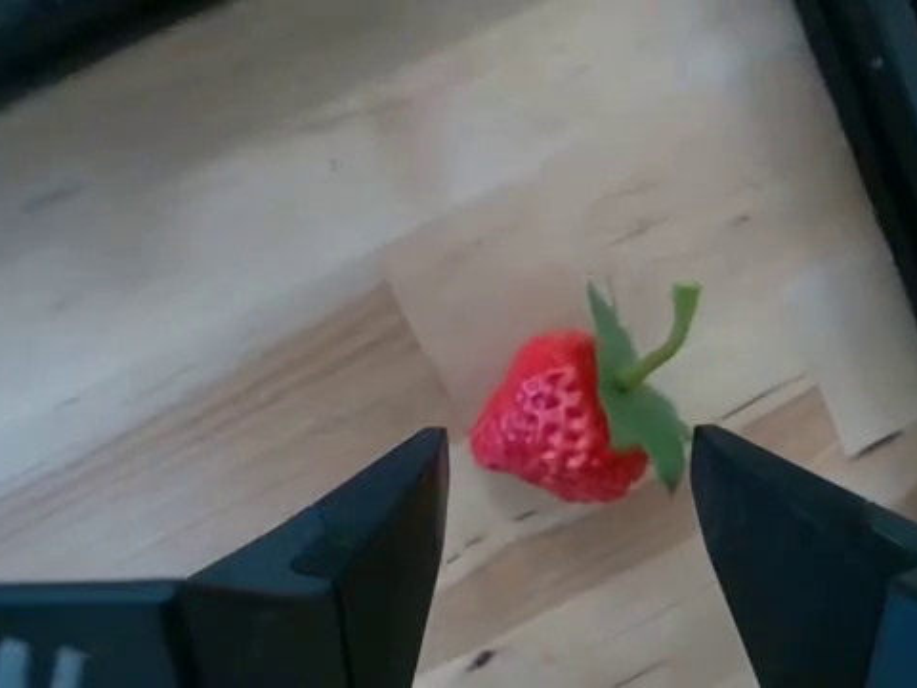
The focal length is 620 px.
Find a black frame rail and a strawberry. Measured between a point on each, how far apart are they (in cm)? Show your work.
Black frame rail: pixel (904, 50), depth ≈ 11.5 cm
Strawberry: pixel (574, 427), depth ≈ 11.2 cm
Gap across the image ≈ 9.3 cm
Depth gap = 11.5 - 11.2 = 0.3 cm
Distance = √(gap across the image² + depth gap²) = √(9.3² + 0.3²) = 9.3 cm
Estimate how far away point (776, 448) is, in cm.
14.0
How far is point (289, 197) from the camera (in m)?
0.124
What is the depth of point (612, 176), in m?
0.129
